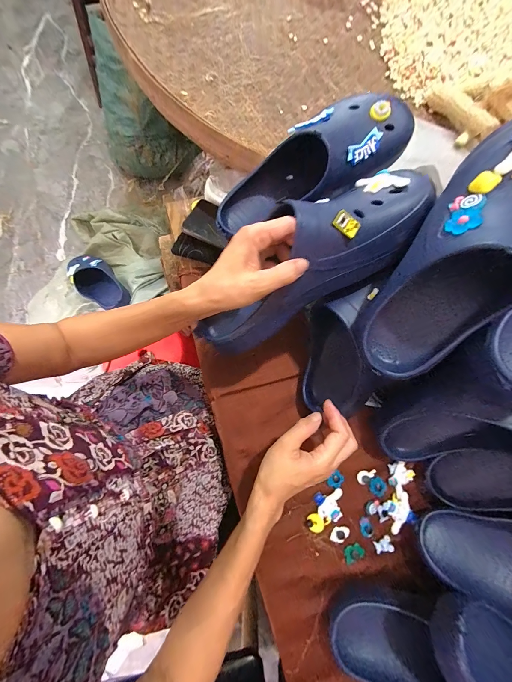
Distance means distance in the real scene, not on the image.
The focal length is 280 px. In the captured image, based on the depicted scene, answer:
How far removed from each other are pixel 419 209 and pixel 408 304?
0.10 meters

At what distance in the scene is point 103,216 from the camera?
1.04m

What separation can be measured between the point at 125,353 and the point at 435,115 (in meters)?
0.77

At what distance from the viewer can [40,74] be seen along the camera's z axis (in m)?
1.76

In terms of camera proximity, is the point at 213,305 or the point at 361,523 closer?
the point at 213,305

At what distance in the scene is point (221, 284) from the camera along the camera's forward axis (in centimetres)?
25.9

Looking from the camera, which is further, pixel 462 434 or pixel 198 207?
pixel 198 207

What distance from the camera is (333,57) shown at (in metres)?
0.60

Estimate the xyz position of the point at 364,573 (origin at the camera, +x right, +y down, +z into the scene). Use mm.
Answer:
(156, 333, 398)

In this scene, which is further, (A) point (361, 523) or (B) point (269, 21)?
(B) point (269, 21)

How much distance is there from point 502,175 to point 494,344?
0.14 m

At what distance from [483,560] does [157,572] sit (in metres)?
0.43

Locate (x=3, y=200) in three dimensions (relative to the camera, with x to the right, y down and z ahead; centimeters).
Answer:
(-123.2, -68.4, 135.6)

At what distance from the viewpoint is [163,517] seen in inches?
15.90

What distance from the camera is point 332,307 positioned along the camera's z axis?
1.123 feet

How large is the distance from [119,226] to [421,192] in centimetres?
104.8

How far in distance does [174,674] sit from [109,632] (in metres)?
0.11

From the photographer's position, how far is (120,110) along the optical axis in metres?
1.11

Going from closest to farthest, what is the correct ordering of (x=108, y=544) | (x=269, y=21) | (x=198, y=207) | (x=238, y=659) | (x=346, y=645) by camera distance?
(x=108, y=544) → (x=346, y=645) → (x=198, y=207) → (x=238, y=659) → (x=269, y=21)

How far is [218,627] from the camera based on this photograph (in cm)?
29.3

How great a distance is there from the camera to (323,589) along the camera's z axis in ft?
1.29

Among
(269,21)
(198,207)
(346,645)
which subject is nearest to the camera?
(346,645)

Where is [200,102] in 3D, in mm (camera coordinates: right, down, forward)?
(-109, -465, 540)
